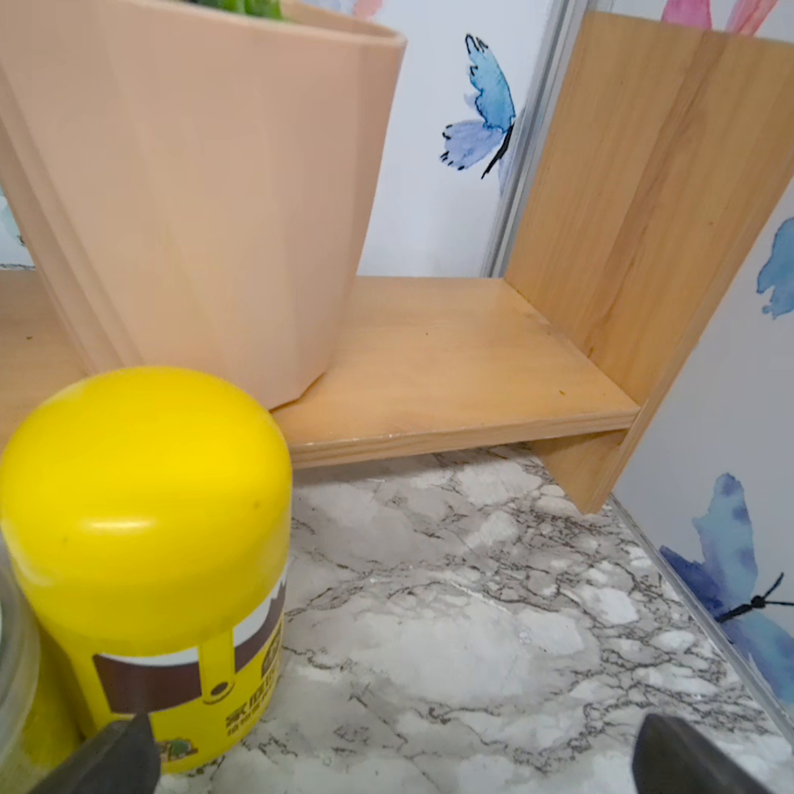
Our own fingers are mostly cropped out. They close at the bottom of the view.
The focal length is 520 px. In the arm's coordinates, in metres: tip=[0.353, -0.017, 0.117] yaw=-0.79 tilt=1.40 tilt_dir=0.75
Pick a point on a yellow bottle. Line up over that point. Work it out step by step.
Yellow bottle: at (143, 472)
Where the gripper would land: below the image
Offset right in the image: about -0.060 m
Offset up in the image: about 0.050 m
Image right, in the arm's axes = (cos(yaw), sin(yaw)) = (cos(-0.79), sin(-0.79)) = (0.704, -0.710)
Image up, in the arm's axes = (-sin(yaw), cos(yaw)) = (0.710, 0.704)
Move = offset right * image right + offset up * image up = -0.060 * (0.704, -0.710) + 0.050 * (0.710, 0.704) = (-0.007, 0.078) m
New position = tip + move = (0.353, -0.017) + (-0.007, 0.078) = (0.346, 0.061) m
Length of the move = sqrt((-0.007)^2 + 0.078^2) = 0.078 m
Lined up already (within 0.02 m)? 0.078 >= 0.02, so no
